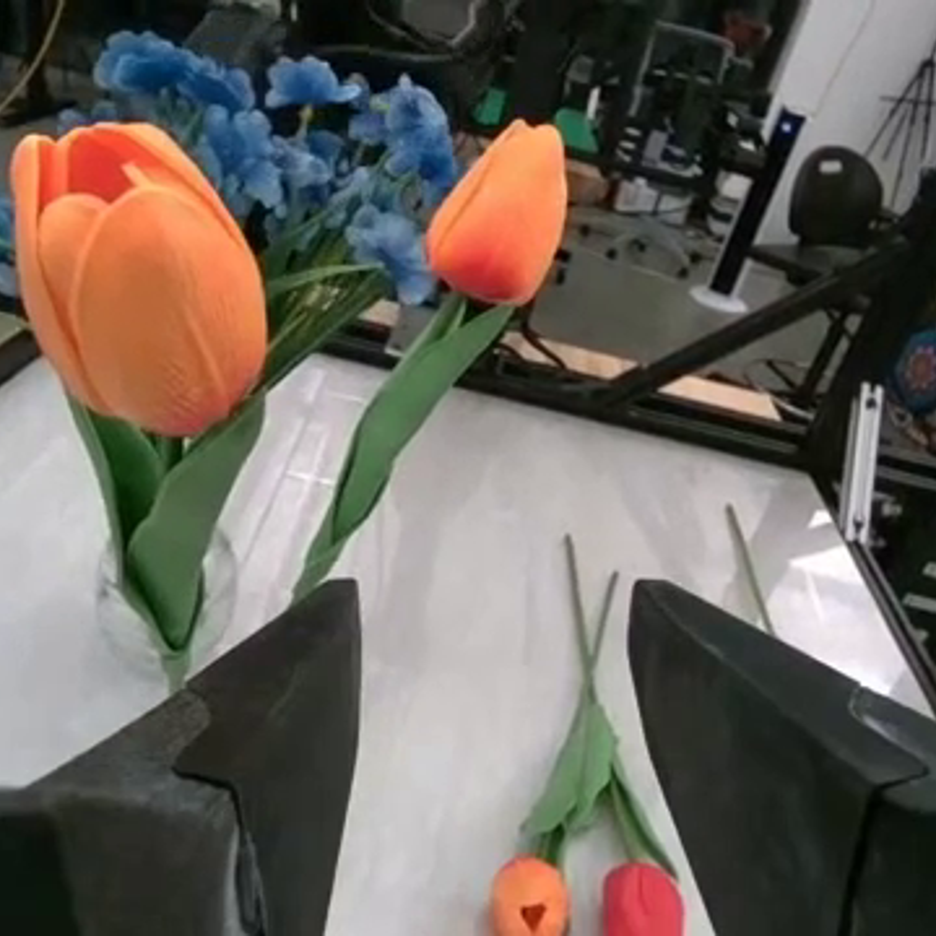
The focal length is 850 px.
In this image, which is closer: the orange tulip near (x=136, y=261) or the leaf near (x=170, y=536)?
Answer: The orange tulip, by the look of it.
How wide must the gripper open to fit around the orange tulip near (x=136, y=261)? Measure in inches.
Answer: 1.2 in or so.
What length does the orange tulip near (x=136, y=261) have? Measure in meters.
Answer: Estimated 0.043 m.
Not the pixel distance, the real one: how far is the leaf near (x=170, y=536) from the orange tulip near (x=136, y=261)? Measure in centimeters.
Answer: That's roughly 7.3 cm.
